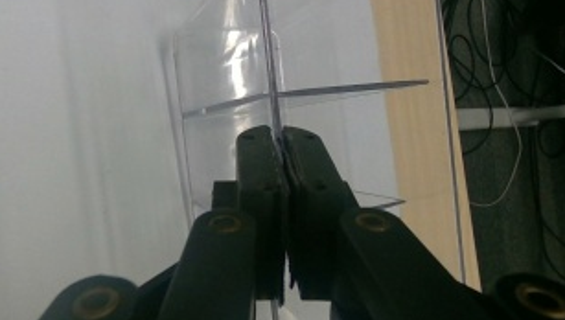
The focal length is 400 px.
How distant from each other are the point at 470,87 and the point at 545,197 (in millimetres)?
563

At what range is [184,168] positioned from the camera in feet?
0.648

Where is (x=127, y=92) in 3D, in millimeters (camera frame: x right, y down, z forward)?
(-74, -32, 183)

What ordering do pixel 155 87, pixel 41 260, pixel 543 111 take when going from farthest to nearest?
pixel 543 111 → pixel 155 87 → pixel 41 260

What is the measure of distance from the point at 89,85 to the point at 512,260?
5.262ft

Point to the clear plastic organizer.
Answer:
(330, 37)

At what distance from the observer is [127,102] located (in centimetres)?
18.3

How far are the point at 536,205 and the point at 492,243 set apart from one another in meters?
0.289

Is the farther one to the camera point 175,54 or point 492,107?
point 492,107

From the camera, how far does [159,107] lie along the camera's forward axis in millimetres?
191

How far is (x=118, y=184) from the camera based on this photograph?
180 mm

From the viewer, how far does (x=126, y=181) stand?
18.2cm

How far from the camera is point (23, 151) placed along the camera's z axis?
0.159m

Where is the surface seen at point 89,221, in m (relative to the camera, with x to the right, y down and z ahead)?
(-0.087, 0.028, 0.173)

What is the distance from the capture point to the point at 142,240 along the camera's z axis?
0.186 meters

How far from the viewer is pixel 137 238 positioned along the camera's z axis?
0.184 meters

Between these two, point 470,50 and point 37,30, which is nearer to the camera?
point 37,30

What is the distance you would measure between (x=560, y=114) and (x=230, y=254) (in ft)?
5.004
